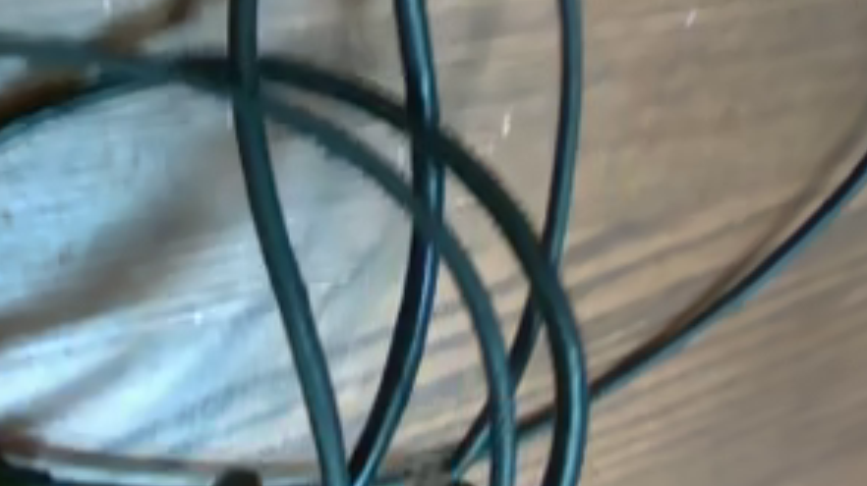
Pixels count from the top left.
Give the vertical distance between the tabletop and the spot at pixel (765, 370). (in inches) 0.0 in.
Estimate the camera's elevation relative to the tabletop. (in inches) 5.7 in.
